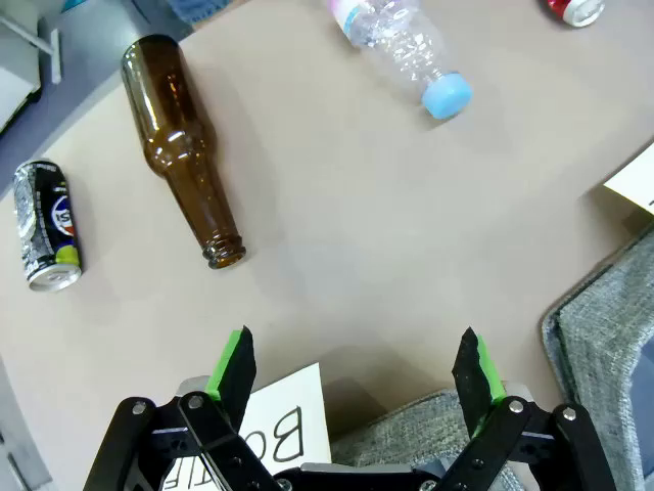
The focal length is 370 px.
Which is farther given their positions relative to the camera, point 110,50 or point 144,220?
point 110,50

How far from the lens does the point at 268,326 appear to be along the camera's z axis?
0.814 ft

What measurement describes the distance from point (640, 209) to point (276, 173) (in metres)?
0.282

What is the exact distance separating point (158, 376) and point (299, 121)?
0.223m

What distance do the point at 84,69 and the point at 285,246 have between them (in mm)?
1732

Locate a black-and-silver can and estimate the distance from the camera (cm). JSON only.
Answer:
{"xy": [46, 225], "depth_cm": 25.2}

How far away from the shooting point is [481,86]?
9.41 inches

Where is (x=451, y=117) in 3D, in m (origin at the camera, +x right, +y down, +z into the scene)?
(0.088, -0.094, 0.241)

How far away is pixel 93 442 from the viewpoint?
0.265 meters

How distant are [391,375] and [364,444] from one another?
0.176 feet

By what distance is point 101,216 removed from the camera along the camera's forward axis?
28.1cm

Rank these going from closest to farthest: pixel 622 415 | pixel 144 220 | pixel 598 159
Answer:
pixel 622 415 < pixel 598 159 < pixel 144 220

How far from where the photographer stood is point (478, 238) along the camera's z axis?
9.10 inches

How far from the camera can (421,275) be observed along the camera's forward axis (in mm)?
235

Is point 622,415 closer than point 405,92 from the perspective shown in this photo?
Yes

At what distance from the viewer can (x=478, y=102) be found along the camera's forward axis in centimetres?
23.8

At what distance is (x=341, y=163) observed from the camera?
0.250 meters

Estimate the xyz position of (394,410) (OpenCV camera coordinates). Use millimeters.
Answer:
(45, 105, 226)
